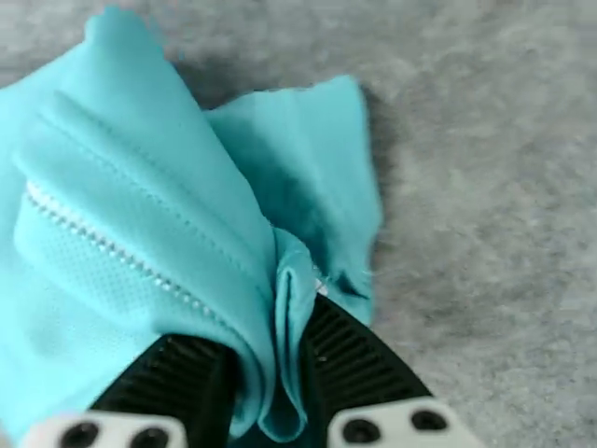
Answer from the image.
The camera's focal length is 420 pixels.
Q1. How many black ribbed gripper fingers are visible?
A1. Two black ribbed gripper fingers are visible.

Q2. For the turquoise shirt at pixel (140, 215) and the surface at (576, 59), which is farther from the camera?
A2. The surface at (576, 59).

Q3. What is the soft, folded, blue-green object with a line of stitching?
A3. A piece of fabric, possibly a garment

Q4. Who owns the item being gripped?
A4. The photo can't tell us who owns it.

